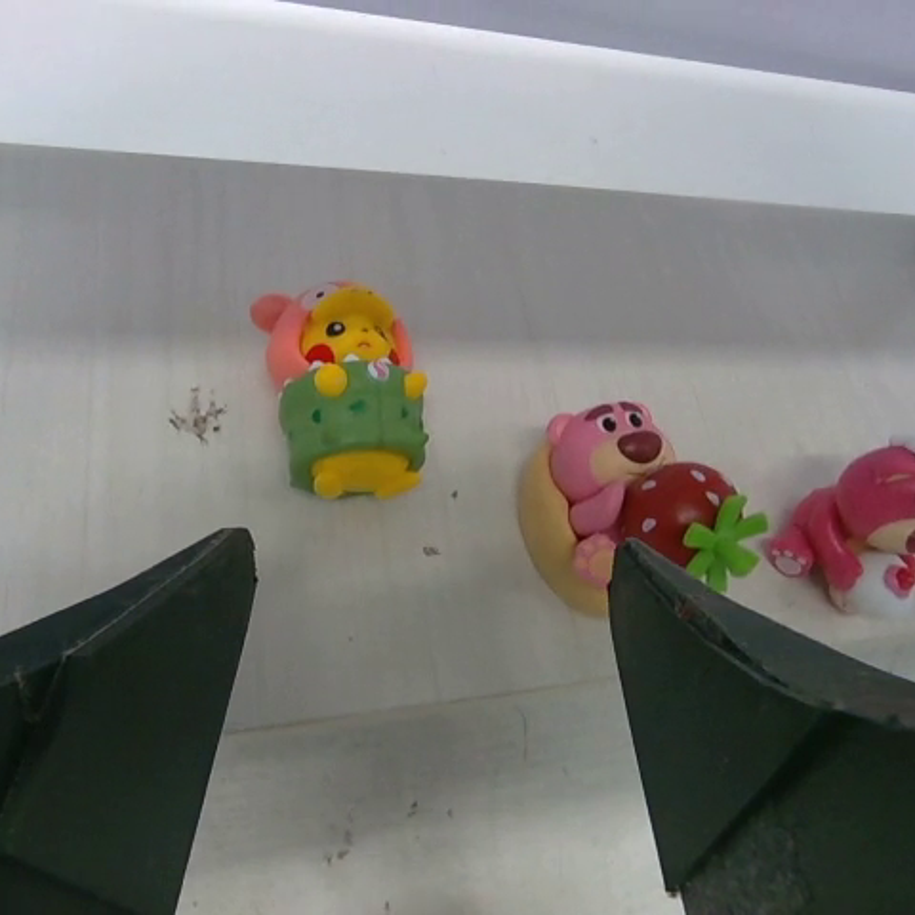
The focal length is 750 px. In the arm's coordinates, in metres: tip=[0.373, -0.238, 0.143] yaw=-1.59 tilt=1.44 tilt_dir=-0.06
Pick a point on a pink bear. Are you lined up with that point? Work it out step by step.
Pink bear: at (887, 536)
Spot straight below the gripper: (373, 644)
Error right in the picture ≈ 0.140 m
Error up in the picture ≈ 0.033 m
Picture right, in the arm's axes = (cos(yaw), sin(yaw)) = (cos(-1.59), sin(-1.59)) = (-0.019, -1.000)
Picture up, in the arm's axes = (-sin(yaw), cos(yaw)) = (1.000, -0.019)
Move = error right · picture right + error up · picture up = 0.140 · (-0.019, -1.000) + 0.033 · (1.000, -0.019) = (0.030, -0.141) m
New position = tip + move = (0.373, -0.238) + (0.030, -0.141) = (0.403, -0.379) m
Distance to move = √(0.030² + (-0.141)²) = 0.144 m
Lined up (within 0.02 m)? 0.144 ≥ 0.02, so no
